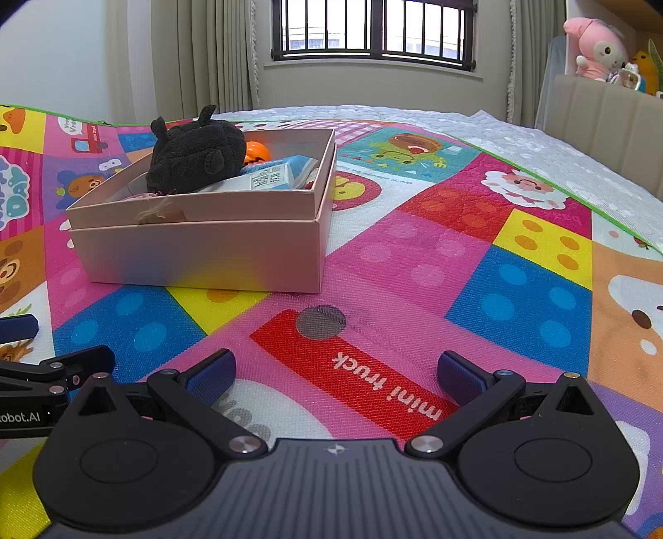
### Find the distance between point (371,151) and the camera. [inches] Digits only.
16.6

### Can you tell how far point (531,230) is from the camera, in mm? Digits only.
239

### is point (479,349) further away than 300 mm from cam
Nope

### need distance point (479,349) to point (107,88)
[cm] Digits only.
157.2

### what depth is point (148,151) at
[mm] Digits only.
496

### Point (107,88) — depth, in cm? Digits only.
87.4

